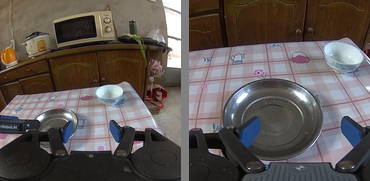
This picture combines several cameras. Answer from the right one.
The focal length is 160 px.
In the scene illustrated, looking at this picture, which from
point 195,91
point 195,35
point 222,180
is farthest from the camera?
point 195,35

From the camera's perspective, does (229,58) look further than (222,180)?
Yes

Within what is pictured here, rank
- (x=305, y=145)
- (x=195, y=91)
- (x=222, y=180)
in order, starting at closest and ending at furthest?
(x=222, y=180) → (x=305, y=145) → (x=195, y=91)

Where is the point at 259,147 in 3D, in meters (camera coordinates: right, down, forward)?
(-0.041, 0.111, 0.290)

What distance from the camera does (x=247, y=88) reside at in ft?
1.234

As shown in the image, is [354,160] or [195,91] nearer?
[354,160]

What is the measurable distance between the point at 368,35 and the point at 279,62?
2.011ft

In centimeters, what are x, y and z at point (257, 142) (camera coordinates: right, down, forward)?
(-4.6, 10.4, 30.2)

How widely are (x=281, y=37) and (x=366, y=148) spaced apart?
28.23 inches

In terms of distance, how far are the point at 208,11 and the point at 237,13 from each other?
140 mm

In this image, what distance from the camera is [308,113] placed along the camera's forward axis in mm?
344

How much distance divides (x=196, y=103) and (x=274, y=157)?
0.250m

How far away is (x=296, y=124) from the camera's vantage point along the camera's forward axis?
1.093 ft

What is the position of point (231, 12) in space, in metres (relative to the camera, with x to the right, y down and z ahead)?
(-0.223, -0.337, 0.610)

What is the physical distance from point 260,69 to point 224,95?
135mm

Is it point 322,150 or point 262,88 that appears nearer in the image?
point 322,150

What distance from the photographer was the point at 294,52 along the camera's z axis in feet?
1.759

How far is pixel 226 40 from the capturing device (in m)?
0.733

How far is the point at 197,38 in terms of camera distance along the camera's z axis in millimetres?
674

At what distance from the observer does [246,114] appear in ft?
1.144

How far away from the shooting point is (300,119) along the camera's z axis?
34.3 cm

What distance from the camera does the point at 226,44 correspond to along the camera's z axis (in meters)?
0.737

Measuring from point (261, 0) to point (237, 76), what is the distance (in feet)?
1.224
